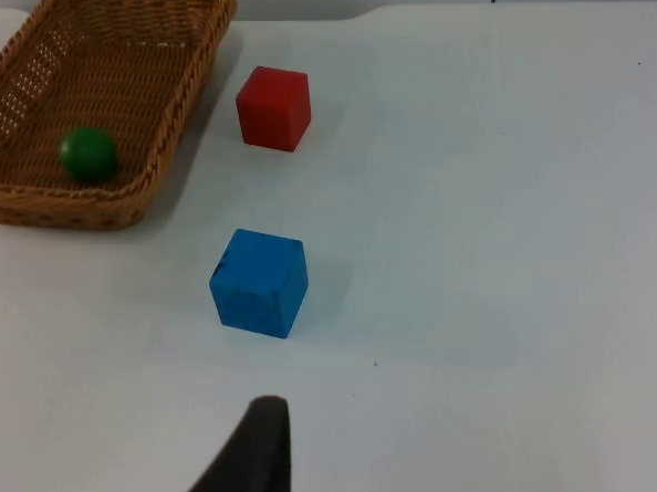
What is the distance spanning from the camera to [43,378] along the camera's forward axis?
449 mm

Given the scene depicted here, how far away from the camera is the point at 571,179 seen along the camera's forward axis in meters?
0.538

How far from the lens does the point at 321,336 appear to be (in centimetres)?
45.6

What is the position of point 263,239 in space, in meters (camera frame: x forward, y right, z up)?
(0.451, -0.043, 0.004)

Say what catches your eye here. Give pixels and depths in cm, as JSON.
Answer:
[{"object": "red cube", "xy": [273, 108], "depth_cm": 55.2}, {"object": "green ball", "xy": [89, 153], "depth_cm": 53.1}, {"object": "basket", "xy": [177, 110], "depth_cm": 53.5}, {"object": "blue cube", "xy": [259, 283], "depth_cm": 42.6}]

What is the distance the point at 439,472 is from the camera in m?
0.390

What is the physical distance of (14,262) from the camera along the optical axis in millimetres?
520

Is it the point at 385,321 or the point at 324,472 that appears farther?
the point at 385,321

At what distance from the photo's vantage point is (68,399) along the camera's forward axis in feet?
1.434

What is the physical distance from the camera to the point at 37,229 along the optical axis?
0.541 meters

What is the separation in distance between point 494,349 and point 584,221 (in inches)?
5.39

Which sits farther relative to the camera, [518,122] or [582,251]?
[518,122]

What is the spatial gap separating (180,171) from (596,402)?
36.7 centimetres

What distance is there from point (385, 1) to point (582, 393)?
1.577 ft

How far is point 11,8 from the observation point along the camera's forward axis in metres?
0.773

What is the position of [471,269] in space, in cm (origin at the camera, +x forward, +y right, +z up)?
(48.6, 10.3, -1.7)

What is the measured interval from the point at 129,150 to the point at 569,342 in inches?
15.00

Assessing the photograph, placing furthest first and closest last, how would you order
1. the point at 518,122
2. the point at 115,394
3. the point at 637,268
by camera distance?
1. the point at 518,122
2. the point at 637,268
3. the point at 115,394
